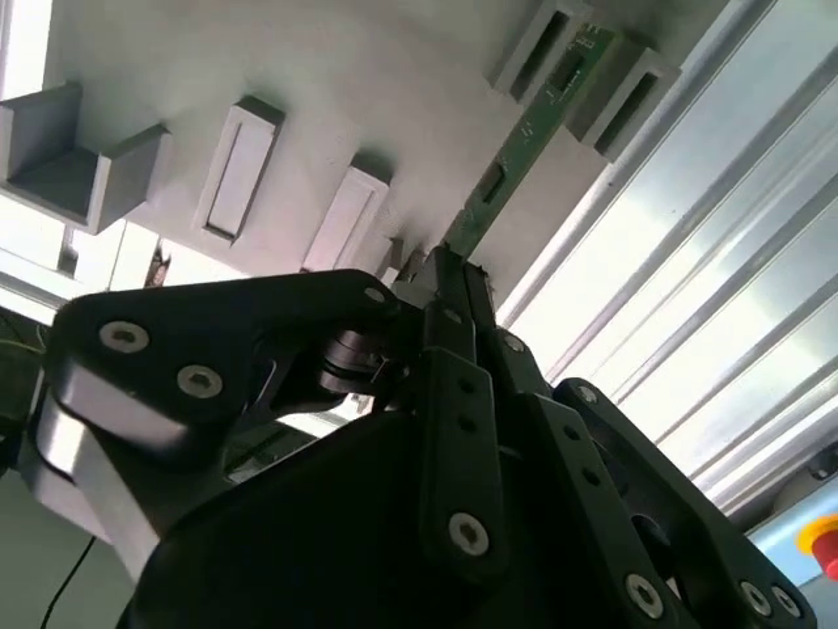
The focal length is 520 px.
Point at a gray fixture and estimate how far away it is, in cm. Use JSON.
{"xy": [254, 123], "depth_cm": 19.1}
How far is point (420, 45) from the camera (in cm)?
18.5
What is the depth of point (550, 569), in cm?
7.4
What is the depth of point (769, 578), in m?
0.086
